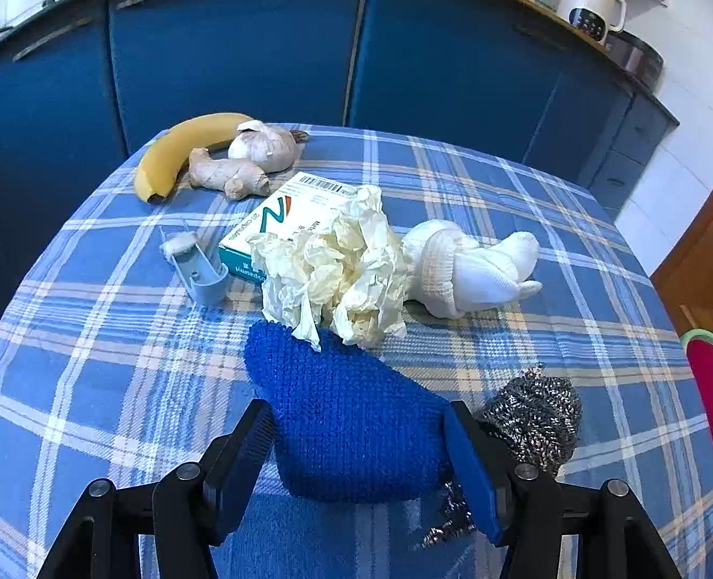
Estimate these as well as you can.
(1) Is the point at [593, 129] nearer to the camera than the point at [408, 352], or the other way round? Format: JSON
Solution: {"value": "point at [408, 352]"}
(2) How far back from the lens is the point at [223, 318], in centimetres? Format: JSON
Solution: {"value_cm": 15.4}
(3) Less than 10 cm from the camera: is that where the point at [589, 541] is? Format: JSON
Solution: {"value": true}
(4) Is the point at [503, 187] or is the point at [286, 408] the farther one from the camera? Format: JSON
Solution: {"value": "point at [503, 187]"}
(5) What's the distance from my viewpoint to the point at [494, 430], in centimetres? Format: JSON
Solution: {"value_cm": 10.2}
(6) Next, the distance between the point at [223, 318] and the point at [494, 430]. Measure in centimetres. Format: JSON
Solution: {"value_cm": 13.1}
